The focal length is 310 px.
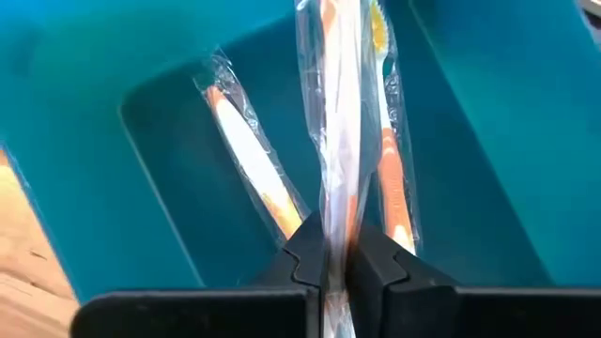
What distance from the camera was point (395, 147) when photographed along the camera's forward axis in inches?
5.84

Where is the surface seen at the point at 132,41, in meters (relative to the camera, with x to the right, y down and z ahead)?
(-0.078, -0.057, 0.135)

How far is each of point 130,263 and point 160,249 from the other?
1.7 centimetres

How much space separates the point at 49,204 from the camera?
0.324 ft

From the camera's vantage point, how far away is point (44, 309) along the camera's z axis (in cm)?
14.3

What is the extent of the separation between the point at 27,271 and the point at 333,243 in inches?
6.12

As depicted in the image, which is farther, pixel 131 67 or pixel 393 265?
pixel 131 67

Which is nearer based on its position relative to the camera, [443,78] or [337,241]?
[337,241]

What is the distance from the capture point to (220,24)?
0.488 ft

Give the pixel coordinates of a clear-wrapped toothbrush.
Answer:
(341, 142)

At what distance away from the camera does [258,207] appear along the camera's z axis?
14.9 centimetres

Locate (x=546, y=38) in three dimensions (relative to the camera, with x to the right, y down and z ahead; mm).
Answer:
(87, -47, 109)

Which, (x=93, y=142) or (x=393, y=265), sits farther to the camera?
(x=93, y=142)

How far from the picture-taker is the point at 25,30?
0.338 ft

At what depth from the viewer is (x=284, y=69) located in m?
0.154

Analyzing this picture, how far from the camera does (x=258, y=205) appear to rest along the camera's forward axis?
5.87 inches

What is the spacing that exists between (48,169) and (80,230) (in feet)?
0.078

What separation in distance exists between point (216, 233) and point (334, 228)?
82 mm
